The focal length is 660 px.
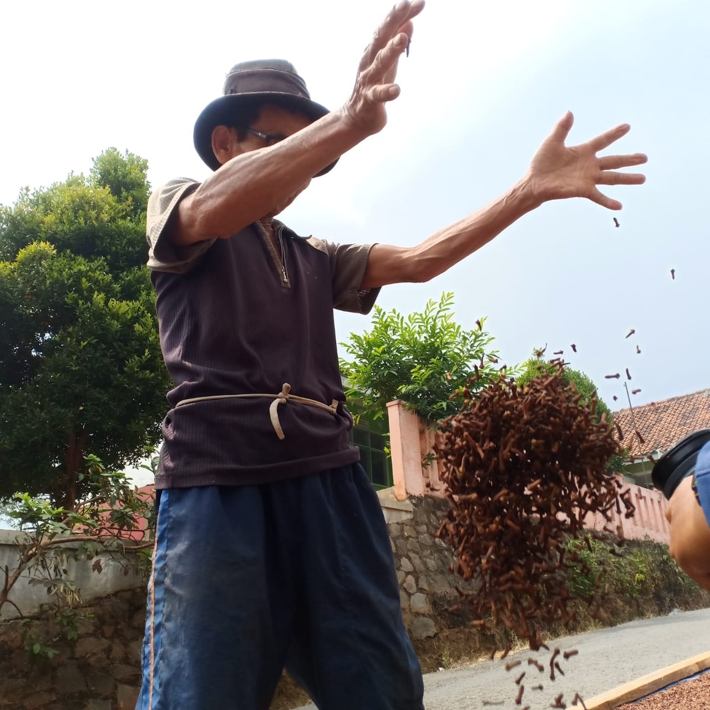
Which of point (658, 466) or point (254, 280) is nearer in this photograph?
point (658, 466)

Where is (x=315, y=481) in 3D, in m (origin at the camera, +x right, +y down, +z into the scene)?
(-0.10, 0.32, 1.69)

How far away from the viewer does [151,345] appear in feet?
28.2

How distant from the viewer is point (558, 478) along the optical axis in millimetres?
1571

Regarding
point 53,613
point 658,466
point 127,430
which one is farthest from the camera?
point 127,430

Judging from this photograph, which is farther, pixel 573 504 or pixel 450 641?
pixel 450 641

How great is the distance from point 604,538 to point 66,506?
8.63 metres

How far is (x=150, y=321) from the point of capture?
8.62m

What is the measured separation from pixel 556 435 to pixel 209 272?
979 millimetres

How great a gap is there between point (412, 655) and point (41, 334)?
856cm

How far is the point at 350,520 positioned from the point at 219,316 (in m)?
0.63

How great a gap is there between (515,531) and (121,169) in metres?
10.2

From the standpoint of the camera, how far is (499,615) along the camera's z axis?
1590 mm

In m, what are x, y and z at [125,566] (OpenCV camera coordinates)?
(-1.43, 1.32, 4.11)

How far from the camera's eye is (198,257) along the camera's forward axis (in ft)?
5.66

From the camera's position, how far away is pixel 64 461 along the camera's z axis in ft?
29.0

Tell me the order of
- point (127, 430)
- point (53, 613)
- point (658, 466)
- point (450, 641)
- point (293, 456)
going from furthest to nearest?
point (127, 430) → point (450, 641) → point (53, 613) → point (293, 456) → point (658, 466)

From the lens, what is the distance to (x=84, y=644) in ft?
12.9

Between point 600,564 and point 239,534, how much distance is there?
7.74m

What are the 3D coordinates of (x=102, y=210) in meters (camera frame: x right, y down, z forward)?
(-3.63, -2.08, 9.52)

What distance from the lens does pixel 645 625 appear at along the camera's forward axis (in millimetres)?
7719

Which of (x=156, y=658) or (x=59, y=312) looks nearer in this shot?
(x=156, y=658)

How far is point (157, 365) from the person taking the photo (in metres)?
8.67
